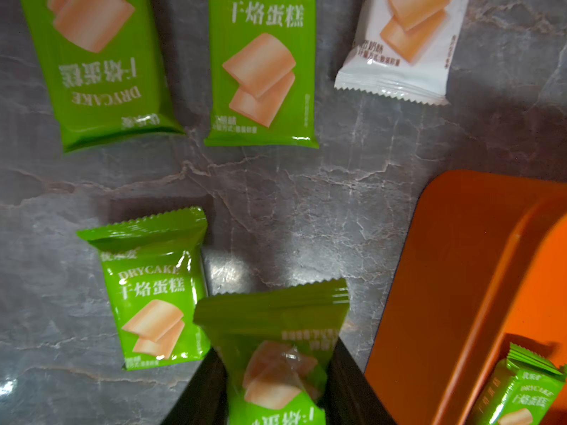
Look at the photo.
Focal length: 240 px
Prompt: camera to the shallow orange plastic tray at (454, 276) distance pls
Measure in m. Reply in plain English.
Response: The shallow orange plastic tray at (454, 276) sits 0.112 m from the camera.

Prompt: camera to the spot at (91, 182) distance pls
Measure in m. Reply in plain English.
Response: The spot at (91, 182) sits 0.115 m from the camera.

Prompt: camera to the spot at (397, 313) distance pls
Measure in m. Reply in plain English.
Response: The spot at (397, 313) sits 0.145 m from the camera.

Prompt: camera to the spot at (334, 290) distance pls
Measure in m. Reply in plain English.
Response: The spot at (334, 290) sits 0.078 m from the camera.

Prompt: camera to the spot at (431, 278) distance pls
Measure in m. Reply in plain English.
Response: The spot at (431, 278) sits 0.124 m from the camera.

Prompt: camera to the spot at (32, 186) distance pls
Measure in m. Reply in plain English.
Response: The spot at (32, 186) sits 0.111 m from the camera.

